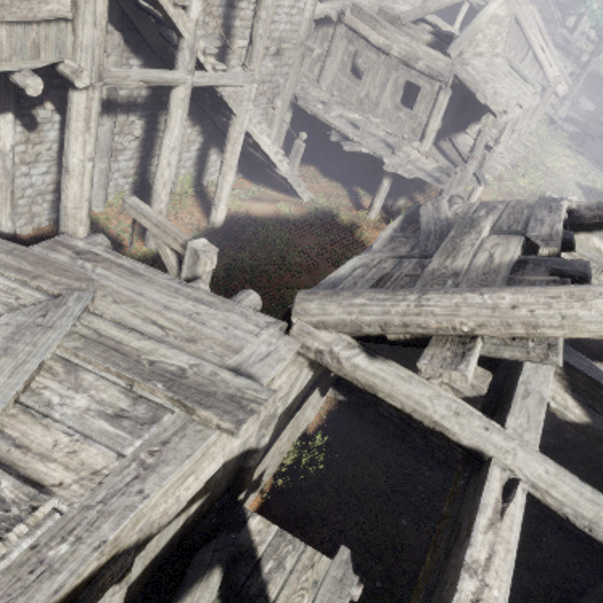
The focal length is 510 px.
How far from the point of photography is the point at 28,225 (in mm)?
13733

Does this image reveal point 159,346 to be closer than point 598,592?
Yes

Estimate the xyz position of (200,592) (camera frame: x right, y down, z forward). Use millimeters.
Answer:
(-1104, 3247, 5628)

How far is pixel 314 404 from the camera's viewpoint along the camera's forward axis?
34.1 ft

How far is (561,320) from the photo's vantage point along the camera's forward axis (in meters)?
3.89

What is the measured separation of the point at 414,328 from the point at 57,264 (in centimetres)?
351

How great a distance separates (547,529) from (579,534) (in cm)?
76

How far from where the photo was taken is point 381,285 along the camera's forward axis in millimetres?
5850

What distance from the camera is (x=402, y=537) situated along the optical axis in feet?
31.1

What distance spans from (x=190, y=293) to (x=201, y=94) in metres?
12.0

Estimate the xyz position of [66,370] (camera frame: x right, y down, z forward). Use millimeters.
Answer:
(-1755, 553, 4155)

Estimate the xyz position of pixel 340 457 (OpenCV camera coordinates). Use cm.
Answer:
(87, 344, 1095)

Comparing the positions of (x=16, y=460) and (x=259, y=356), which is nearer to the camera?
(x=16, y=460)

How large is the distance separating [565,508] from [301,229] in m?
14.0

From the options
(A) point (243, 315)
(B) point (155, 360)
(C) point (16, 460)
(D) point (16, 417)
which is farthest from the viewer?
(A) point (243, 315)

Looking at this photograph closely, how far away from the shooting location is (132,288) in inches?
207

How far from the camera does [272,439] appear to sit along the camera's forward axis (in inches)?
295

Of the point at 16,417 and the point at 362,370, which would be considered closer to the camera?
the point at 16,417

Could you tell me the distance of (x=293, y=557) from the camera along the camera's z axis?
6382 mm

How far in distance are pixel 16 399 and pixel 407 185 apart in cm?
1900

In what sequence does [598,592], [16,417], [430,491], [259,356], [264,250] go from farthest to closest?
[264,250]
[430,491]
[598,592]
[259,356]
[16,417]

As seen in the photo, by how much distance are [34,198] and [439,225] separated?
10434mm

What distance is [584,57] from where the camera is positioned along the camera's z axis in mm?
64136
